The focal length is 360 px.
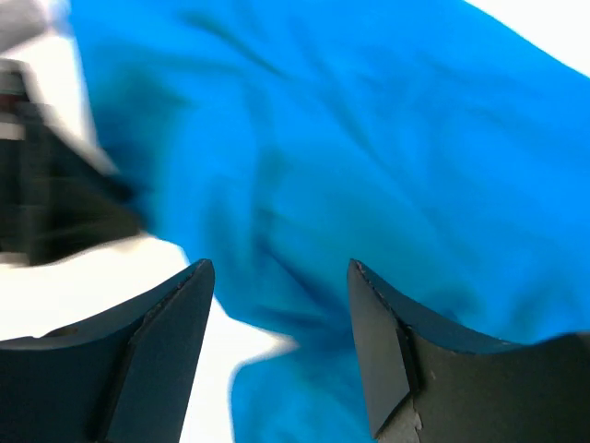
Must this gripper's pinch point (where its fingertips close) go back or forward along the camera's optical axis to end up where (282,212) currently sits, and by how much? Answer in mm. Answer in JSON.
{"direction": "forward", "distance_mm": 118}

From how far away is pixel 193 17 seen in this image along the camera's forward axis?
10.48 inches

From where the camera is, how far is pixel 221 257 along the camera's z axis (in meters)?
0.28

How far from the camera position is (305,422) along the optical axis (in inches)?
11.20

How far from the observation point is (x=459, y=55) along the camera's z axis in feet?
0.74

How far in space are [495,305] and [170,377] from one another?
0.716ft

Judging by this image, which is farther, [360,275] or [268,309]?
[268,309]

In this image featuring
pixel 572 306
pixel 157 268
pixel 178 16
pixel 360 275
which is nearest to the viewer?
pixel 360 275

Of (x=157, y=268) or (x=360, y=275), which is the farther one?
(x=157, y=268)

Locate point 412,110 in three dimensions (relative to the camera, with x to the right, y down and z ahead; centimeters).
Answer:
(7.7, -7.7, 23.6)

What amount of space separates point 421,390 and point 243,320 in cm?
22.9

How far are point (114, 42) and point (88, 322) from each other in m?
0.28

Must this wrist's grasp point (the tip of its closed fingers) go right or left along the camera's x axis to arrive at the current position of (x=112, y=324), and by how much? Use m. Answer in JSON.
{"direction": "left", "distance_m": 0.034}

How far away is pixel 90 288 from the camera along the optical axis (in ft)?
1.09

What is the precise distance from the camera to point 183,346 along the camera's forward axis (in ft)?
0.36

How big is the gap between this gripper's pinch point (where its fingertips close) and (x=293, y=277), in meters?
0.12

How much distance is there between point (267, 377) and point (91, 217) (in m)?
0.18

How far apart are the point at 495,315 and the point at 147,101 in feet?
0.98

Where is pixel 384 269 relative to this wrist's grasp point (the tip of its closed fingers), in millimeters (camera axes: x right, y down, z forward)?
(69, 13, 104)

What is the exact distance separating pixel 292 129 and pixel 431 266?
0.14 meters

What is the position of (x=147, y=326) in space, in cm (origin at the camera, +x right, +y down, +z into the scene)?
(-3.4, 2.3, 8.3)

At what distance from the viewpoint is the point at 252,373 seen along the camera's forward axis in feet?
0.96

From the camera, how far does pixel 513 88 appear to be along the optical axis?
22.0 centimetres

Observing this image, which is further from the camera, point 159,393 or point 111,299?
point 111,299

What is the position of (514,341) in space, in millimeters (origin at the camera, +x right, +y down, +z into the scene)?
(146, 75, 237)

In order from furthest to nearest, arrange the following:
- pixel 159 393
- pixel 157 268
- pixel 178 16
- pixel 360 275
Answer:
1. pixel 157 268
2. pixel 178 16
3. pixel 360 275
4. pixel 159 393

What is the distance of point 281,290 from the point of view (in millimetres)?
271
